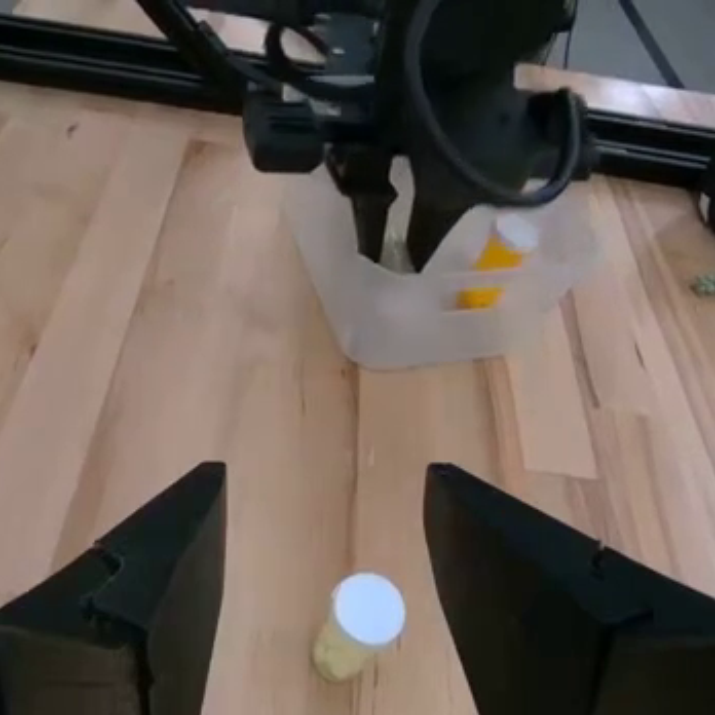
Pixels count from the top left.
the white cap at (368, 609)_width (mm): 25
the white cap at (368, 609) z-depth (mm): 241
